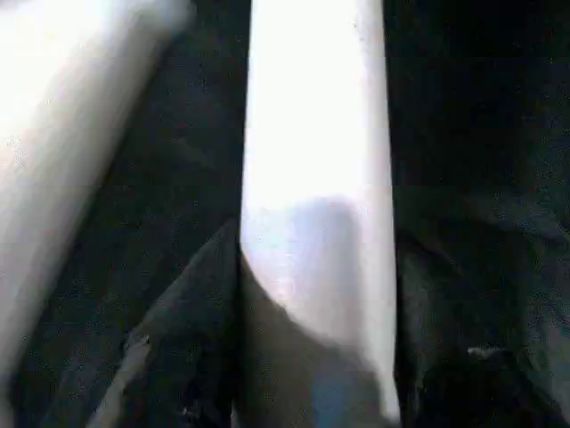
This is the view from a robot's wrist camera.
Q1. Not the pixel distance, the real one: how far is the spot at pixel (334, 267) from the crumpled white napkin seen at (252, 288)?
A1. I'd need a view that shows the crumpled white napkin, and this one doesn't.

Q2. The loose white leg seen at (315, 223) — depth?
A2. 8.2 centimetres

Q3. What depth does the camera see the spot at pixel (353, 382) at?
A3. 7.6 centimetres

